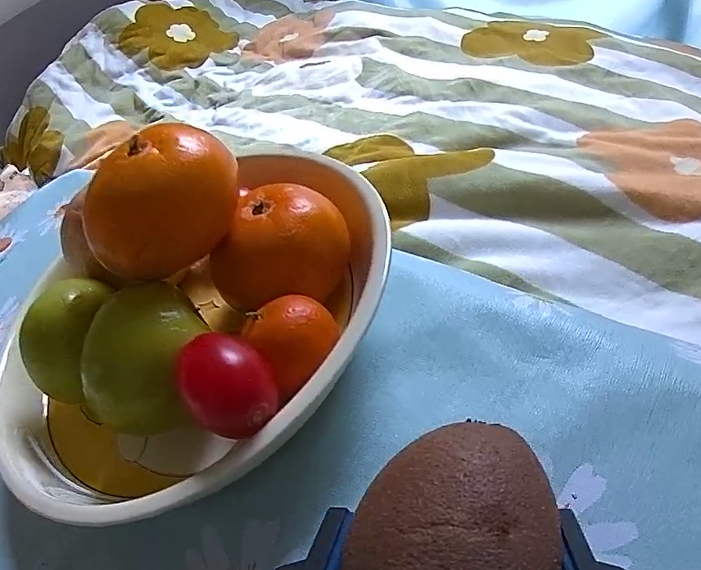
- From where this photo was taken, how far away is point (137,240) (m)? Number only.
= 0.157
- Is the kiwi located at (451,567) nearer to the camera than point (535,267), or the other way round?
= kiwi located at (451,567)
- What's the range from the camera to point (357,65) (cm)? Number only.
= 88.9
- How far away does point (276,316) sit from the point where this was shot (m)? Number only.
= 0.166
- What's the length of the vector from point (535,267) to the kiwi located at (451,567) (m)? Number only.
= 0.416
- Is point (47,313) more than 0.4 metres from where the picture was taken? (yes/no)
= No.
